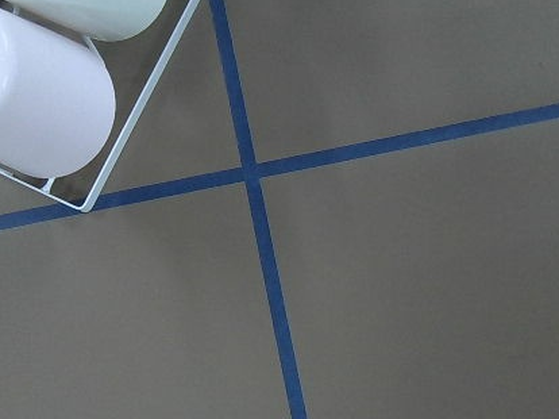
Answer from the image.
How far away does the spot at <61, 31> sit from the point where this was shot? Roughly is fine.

0.33 m

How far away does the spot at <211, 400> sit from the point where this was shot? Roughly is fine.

0.40 m

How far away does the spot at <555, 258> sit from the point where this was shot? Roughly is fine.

0.41 m

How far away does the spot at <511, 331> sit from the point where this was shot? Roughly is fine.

0.41 m

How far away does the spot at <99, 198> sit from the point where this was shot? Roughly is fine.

0.42 m

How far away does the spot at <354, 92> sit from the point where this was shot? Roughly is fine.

0.43 m

